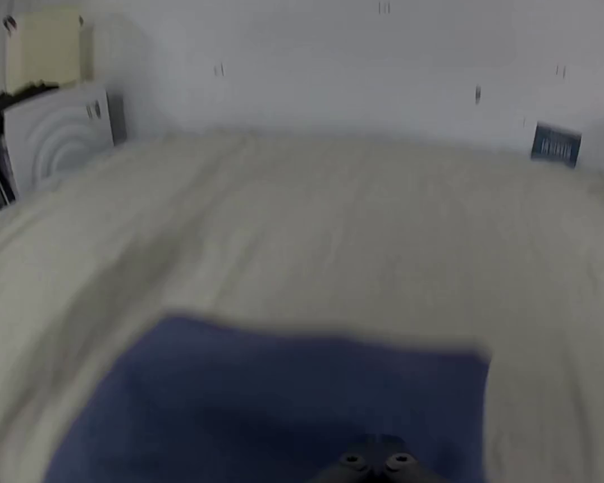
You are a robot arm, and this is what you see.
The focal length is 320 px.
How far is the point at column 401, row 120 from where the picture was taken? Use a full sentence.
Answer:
Looking through the camera, the point at column 401, row 120 is about 1037 mm away.
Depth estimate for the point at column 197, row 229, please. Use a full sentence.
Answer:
The picture puts the point at column 197, row 229 at a depth of 388 mm.
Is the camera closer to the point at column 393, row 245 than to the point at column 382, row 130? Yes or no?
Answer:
yes
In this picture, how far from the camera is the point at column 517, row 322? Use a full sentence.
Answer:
The camera sees the point at column 517, row 322 at a depth of 206 mm.
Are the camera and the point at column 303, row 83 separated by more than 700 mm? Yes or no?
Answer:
yes
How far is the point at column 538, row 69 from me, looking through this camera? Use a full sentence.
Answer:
The camera is separated from the point at column 538, row 69 by 767 mm.
